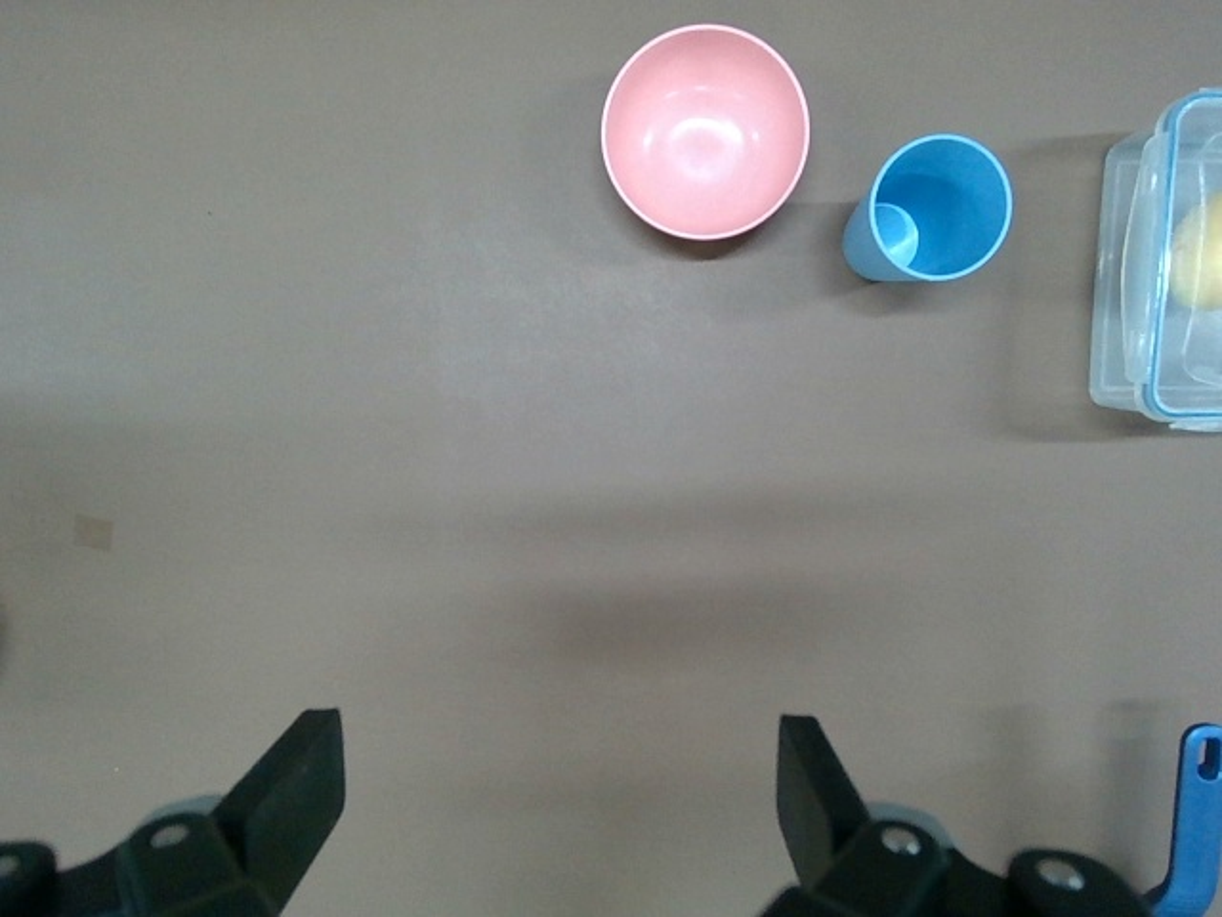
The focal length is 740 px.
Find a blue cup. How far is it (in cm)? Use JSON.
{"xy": [930, 220], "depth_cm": 50.9}
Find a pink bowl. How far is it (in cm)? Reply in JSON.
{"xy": [707, 119], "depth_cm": 51.5}
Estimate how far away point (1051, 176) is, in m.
0.527
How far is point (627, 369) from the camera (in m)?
0.548
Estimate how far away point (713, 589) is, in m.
0.564
